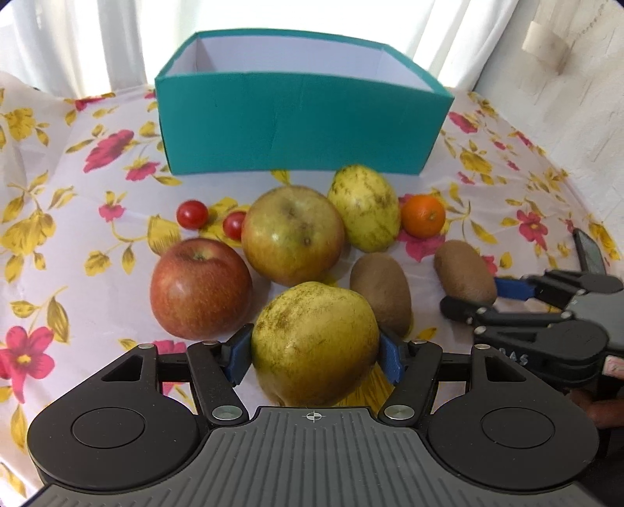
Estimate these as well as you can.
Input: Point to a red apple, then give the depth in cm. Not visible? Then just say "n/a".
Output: <201, 289>, 15 centimeters
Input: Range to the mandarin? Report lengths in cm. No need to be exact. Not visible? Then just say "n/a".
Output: Roughly 24 centimeters.
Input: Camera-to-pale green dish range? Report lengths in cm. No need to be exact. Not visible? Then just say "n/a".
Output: n/a
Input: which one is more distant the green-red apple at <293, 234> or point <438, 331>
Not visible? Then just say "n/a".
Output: Point <438, 331> is further away.
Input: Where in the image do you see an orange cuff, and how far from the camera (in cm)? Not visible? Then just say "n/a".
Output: n/a
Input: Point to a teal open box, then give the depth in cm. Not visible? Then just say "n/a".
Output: <300, 125>, 24 centimeters
